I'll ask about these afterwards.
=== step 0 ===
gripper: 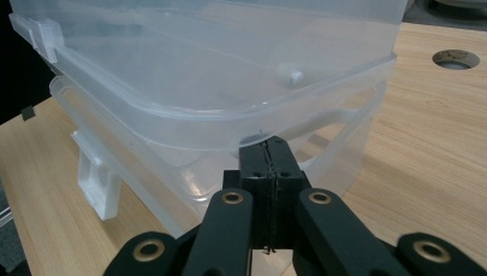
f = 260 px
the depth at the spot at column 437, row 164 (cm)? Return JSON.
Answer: {"answer_cm": 24.8}
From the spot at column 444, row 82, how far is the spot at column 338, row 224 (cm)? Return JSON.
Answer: {"answer_cm": 35.1}
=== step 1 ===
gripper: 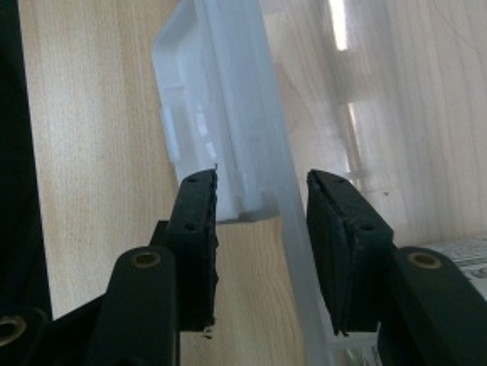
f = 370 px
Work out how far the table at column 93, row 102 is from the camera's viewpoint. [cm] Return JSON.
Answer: {"answer_cm": 18.2}
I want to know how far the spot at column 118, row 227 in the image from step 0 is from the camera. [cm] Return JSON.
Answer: {"answer_cm": 26.5}
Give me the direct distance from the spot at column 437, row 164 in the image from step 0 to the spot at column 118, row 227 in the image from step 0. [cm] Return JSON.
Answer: {"answer_cm": 31.9}
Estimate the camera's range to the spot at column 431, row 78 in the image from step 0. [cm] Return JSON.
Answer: {"answer_cm": 33.0}
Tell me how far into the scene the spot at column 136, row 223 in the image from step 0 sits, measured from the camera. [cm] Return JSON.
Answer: {"answer_cm": 26.4}
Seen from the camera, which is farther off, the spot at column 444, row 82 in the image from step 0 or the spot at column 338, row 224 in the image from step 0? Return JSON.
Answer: {"answer": "spot at column 444, row 82 in the image from step 0"}
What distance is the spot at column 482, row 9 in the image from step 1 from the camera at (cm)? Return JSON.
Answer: {"answer_cm": 17.4}
